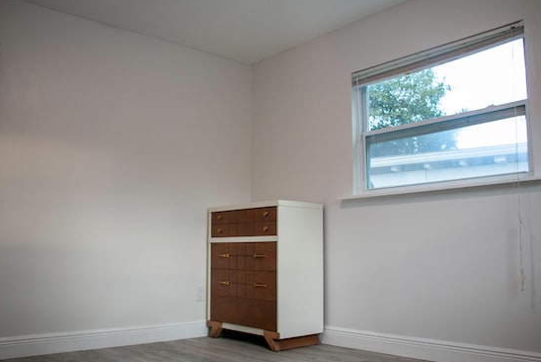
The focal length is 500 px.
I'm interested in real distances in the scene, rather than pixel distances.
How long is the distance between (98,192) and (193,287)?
1.08 m

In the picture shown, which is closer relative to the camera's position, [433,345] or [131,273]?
[433,345]

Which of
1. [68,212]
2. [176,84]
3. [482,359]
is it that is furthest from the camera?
[176,84]

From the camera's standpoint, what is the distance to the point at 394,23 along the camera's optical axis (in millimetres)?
3566

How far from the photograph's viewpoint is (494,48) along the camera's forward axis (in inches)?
122

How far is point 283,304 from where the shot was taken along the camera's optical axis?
11.3ft

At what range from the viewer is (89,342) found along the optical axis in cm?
336

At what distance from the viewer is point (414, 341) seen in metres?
3.17

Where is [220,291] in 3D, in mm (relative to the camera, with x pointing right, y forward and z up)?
(-394, 3913, -869)

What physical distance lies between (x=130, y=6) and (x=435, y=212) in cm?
250

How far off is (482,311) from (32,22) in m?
3.43

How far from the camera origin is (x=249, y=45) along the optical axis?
425cm

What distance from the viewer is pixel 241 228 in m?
3.80

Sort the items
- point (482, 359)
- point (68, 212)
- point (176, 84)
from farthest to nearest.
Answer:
1. point (176, 84)
2. point (68, 212)
3. point (482, 359)

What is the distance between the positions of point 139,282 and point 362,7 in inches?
101

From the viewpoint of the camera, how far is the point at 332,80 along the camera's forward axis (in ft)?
12.9

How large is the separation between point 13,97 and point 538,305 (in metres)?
3.41

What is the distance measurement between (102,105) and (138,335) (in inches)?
67.6

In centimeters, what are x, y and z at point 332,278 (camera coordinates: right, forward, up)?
(46, 373, -73)

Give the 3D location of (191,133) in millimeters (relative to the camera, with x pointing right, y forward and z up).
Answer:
(-667, 4181, 401)

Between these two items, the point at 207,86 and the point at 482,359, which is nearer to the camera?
the point at 482,359

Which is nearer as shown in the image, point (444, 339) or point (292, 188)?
point (444, 339)

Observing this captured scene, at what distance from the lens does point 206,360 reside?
3046 mm
